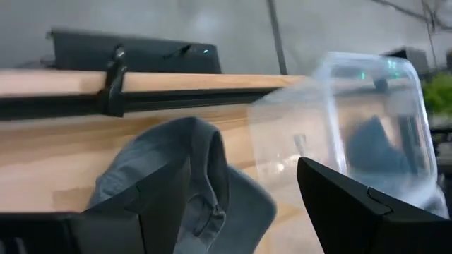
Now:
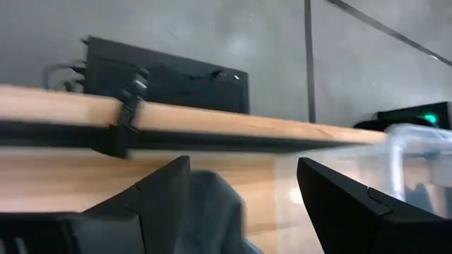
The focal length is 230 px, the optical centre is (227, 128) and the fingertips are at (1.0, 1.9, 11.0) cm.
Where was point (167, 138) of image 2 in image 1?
[151, 98]
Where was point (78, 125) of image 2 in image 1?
[74, 95]
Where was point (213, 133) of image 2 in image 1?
[191, 90]
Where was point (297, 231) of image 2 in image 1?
[273, 165]
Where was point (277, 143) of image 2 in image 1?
[247, 91]
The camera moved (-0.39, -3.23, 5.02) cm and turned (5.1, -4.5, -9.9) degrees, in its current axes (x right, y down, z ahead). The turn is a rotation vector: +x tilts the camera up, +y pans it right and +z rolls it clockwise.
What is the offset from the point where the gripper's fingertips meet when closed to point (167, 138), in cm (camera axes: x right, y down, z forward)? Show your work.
In image 1: (151, 98)
Lens distortion: small
With the camera's turn undone = (151, 98) rotated by (-5.1, 4.5, 9.9) degrees = (175, 108)
Disparity in y = 108 − 138 = -30 px
Pixels from centre = 108 − 128 = -20 px
Depth = (focal length × move down − pixels from centre × move ahead) ÷ disparity = (230 × (-3.23) − (-20) × 5.02) ÷ (-30) = (-742.9 − (-100.4)) ÷ (-30) = -642.5 ÷ (-30) = 21.4 cm
Right of the camera = (x − centre x) × depth ÷ focal length = (167 − 227) × 21.4 ÷ 230 = -5.6 cm
Down from the camera = (y − centre y) × depth ÷ focal length = (138 − 128) × 21.4 ÷ 230 = 0.9 cm
Offset = (right, down, depth) − fingertips = (-5.6, 0.9, 21.4) − (1.0, 1.9, 11.0) = (-6.6, -1.0, 10.4) cm
Between the fingers? no
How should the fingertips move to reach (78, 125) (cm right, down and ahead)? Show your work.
In image 1: (74, 95)
Lens distortion: small
With the camera's turn undone = (74, 95) rotated by (-5.1, 4.5, 9.9) degrees = (106, 94)
Disparity in y = 94 − 125 = -31 px
Pixels from centre = 94 − 128 = -34 px
Depth = (focal length × move down − pixels from centre × move ahead) ÷ disparity = (230 × (-3.23) − (-34) × 5.02) ÷ (-31) = (-742.9 − (-170.68)) ÷ (-31) = -572.22 ÷ (-31) = 18.5 cm
Right of the camera ≈ -12.2 cm
Down from the camera ≈ -0.3 cm
Offset = (right, down, depth) − fingertips = (-12.2, -0.3, 18.5) − (1.0, 1.9, 11.0) = (-13.2, -2.2, 7.5) cm
Between the fingers? no
